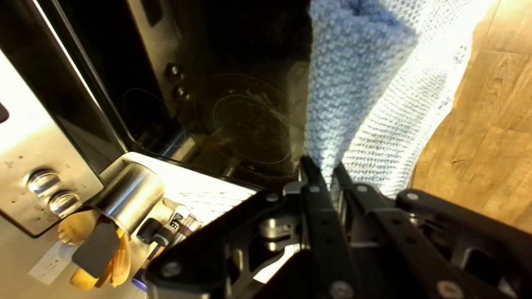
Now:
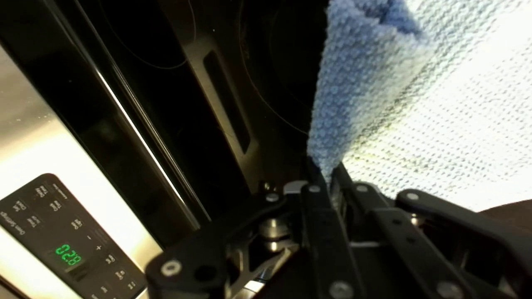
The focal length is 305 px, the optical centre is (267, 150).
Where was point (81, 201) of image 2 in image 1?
out of view
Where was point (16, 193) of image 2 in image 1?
out of view
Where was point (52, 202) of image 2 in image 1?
out of view
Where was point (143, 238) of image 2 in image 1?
[4, 68]
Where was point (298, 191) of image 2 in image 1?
on the gripper
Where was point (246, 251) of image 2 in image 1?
on the gripper
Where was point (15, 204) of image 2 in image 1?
out of view
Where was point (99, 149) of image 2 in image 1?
out of view
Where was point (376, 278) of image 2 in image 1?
on the gripper
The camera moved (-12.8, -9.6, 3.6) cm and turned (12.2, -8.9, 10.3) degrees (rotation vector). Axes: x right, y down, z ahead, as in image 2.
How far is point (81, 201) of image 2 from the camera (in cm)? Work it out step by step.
In image 1: out of view, so can't triangulate
Depth ≈ 41.9 cm
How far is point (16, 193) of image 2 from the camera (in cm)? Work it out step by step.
In image 1: out of view, so can't triangulate
Depth ≈ 36.7 cm
